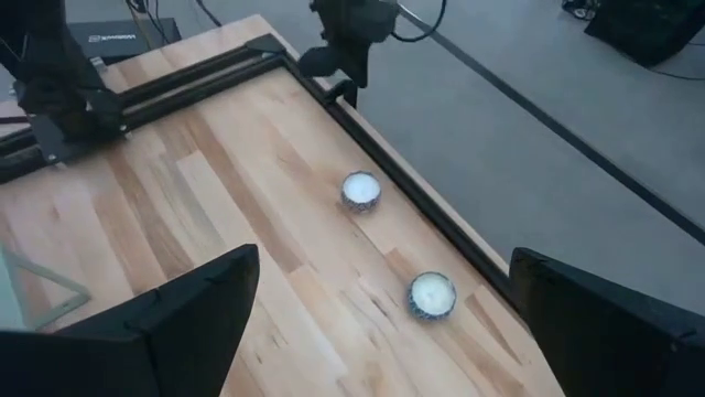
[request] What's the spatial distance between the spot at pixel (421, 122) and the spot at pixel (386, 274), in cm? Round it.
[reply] ~146 cm.
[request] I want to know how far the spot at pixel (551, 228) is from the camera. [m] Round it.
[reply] ~1.55 m.
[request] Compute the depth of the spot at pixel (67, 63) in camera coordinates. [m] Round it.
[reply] ~0.48 m.
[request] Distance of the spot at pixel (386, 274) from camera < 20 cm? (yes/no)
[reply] No.
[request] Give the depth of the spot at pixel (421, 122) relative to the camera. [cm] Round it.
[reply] ~184 cm.
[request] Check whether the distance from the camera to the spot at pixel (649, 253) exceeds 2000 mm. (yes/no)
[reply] No.
